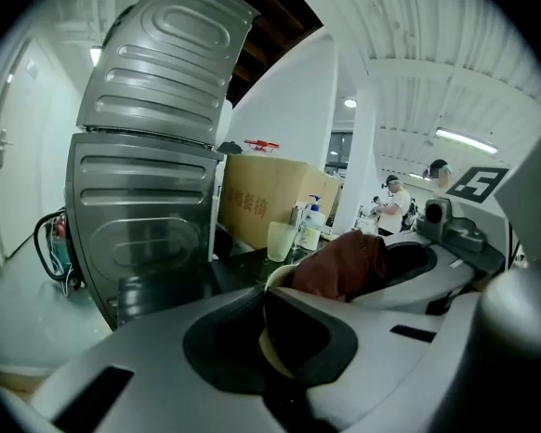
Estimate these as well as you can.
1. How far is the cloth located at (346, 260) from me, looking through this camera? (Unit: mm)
The camera is 98 mm from the cloth located at (346, 260).
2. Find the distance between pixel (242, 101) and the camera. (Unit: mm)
Maybe 1597 mm.
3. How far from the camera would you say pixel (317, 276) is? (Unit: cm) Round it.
Roughly 10 cm from the viewpoint.
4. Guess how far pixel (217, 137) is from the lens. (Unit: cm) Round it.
50 cm.
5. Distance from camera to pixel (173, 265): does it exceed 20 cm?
yes
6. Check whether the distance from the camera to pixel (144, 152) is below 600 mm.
yes
